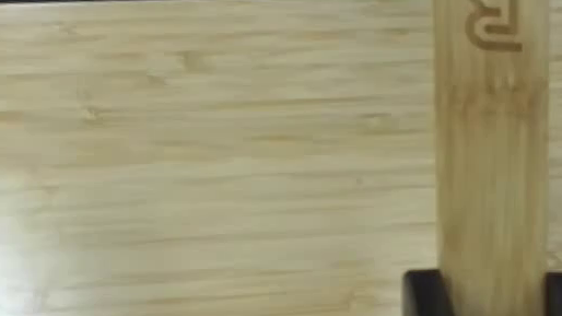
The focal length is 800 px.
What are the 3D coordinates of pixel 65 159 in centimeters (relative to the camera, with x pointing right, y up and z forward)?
(-6.7, -0.1, 25.8)

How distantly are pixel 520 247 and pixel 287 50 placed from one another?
0.14m

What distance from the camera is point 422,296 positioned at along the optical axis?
15.0cm

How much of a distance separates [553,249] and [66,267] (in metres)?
0.15

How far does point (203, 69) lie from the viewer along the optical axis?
0.27 meters

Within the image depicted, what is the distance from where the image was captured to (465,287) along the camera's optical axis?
0.510ft

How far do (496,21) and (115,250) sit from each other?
141 mm

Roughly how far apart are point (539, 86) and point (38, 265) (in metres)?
0.16

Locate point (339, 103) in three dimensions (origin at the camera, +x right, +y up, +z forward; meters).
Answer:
(0.020, 0.018, 0.271)

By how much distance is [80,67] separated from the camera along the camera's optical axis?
272 mm

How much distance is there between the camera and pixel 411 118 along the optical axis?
0.887ft

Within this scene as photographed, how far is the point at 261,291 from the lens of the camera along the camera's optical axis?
0.24m

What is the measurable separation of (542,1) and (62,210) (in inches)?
6.25

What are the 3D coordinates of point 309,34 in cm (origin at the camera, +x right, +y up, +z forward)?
(1.0, 4.2, 28.1)

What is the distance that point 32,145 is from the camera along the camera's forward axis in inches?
10.23

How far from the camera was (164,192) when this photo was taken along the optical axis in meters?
0.26

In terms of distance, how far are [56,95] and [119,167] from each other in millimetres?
33

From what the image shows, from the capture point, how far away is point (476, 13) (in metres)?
0.15

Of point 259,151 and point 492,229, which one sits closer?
point 492,229

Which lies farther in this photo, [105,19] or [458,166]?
[105,19]
